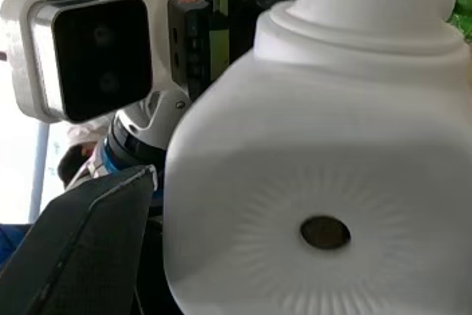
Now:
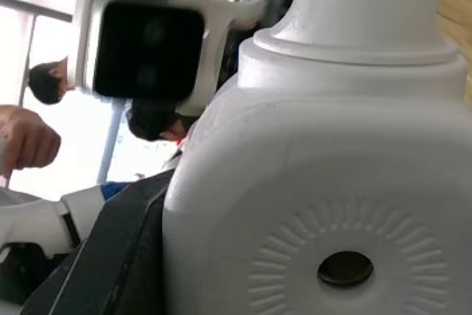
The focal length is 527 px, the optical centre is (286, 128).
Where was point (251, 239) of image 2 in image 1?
moved
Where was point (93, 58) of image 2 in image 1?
moved
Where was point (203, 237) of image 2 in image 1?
moved
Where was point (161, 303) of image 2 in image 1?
on the gripper
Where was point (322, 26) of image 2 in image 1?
moved
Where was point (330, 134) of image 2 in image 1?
moved
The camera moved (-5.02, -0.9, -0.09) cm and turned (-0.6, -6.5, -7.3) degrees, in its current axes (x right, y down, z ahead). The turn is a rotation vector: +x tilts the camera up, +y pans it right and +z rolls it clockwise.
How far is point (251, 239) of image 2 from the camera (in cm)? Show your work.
Same point in image 1: it moved, so can't triangulate
Estimated depth: about 7.4 cm
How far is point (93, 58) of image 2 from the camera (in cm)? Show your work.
Same point in image 1: it moved, so can't triangulate
Estimated depth: about 19.7 cm
